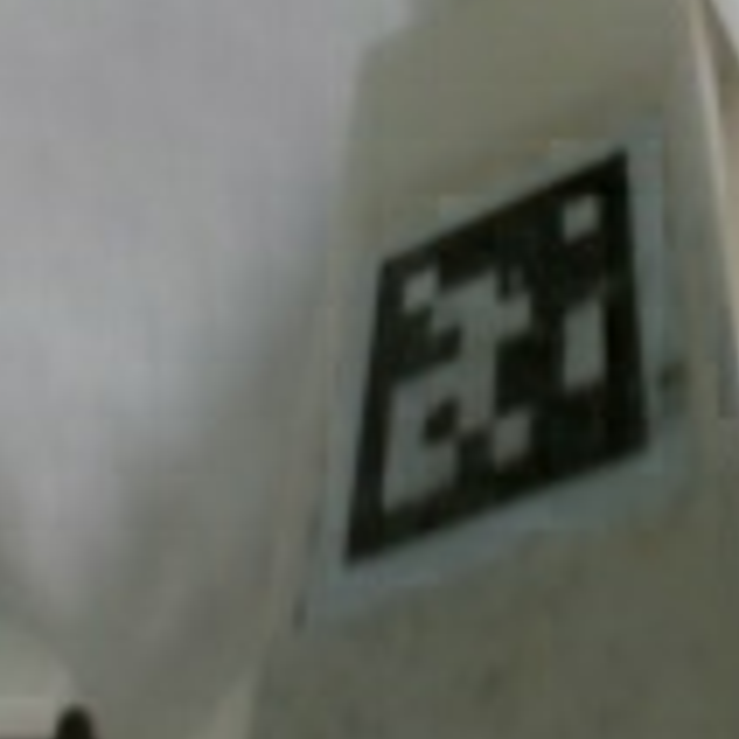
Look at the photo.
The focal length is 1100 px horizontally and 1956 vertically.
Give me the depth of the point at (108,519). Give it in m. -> 0.168 m
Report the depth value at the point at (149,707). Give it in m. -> 0.181 m
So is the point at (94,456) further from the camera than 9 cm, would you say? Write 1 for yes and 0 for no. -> 1
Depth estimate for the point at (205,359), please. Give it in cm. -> 15.4 cm
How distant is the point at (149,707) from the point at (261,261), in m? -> 0.055 m
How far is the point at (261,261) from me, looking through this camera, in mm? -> 147 mm
